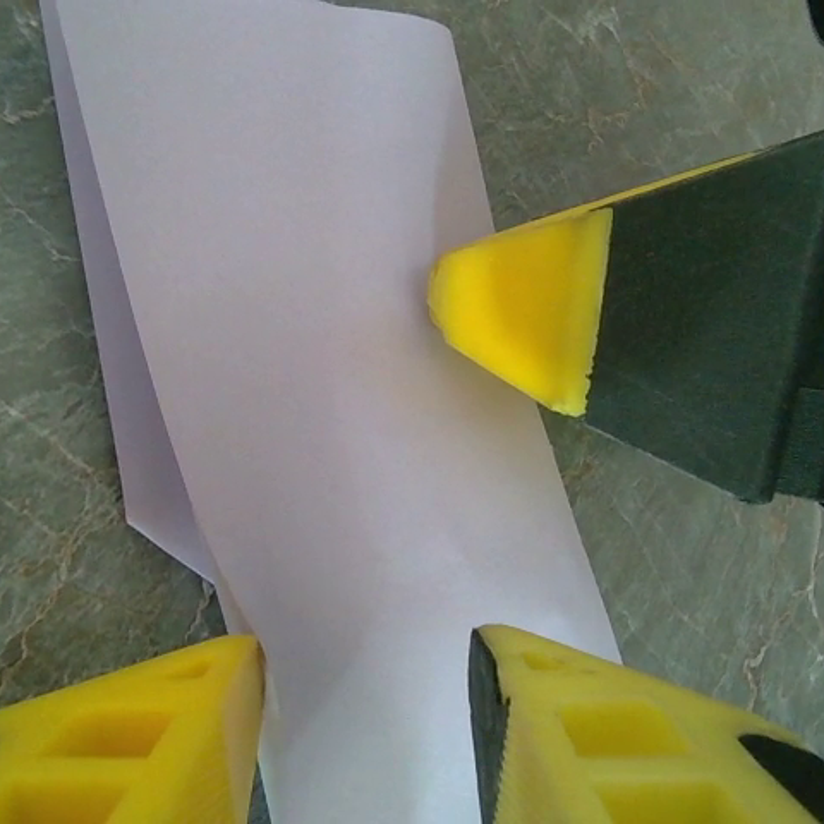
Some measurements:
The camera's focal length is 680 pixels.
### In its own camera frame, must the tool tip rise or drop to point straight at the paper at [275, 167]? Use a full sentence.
For the fingers to point right at the paper at [275, 167], the wrist-cam view says move up.

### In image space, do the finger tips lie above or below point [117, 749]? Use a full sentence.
The finger tips appear above point [117, 749] in the photo.

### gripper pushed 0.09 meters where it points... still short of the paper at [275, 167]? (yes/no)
No.

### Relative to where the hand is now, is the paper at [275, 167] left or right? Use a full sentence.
With respect to the fingers, the paper at [275, 167] is located on the left.

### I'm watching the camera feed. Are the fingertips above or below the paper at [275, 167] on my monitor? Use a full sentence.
The fingertips appear below the paper at [275, 167] in the photo.

